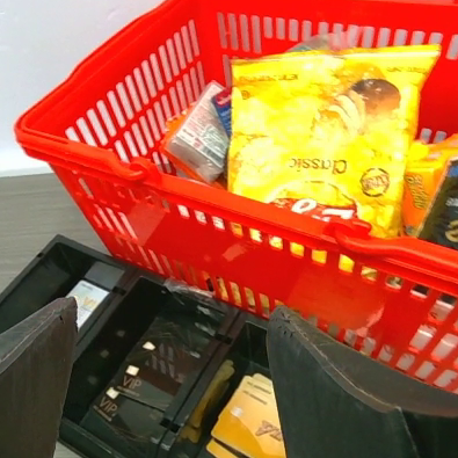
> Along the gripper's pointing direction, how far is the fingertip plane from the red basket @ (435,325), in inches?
2.7 in
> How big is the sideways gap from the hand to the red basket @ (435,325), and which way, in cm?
right 16.6 cm
